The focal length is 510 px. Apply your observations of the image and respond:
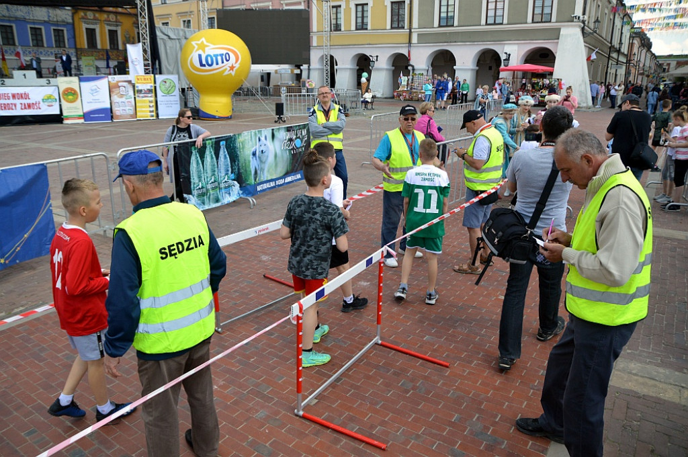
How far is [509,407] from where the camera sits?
3979 millimetres

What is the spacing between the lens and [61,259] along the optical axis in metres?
3.30

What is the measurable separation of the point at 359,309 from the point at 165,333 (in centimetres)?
307

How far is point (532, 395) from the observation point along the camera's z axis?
4.14 metres

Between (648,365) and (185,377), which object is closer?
(185,377)

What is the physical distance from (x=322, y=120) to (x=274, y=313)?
155 inches

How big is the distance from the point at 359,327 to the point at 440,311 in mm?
985

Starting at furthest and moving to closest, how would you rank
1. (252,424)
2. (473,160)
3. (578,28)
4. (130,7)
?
(578,28), (130,7), (473,160), (252,424)

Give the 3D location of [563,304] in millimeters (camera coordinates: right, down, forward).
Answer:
(2479, 862, 5734)

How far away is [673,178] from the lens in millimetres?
9859

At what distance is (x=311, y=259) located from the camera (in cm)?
432

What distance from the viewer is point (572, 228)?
846 centimetres

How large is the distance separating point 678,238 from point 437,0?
122 feet

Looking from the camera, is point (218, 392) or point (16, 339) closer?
point (218, 392)

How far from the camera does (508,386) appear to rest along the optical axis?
167 inches

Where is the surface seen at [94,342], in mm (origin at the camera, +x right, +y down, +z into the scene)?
(-1734, 791, 3525)

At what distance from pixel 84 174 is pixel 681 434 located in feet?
39.1

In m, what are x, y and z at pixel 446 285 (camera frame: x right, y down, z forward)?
(1.27, 0.71, 6.27)

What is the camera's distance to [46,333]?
5.03 m

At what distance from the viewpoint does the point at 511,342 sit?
4.38 m

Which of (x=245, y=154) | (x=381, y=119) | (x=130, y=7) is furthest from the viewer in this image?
(x=130, y=7)

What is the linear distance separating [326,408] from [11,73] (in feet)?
126

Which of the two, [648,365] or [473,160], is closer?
[648,365]
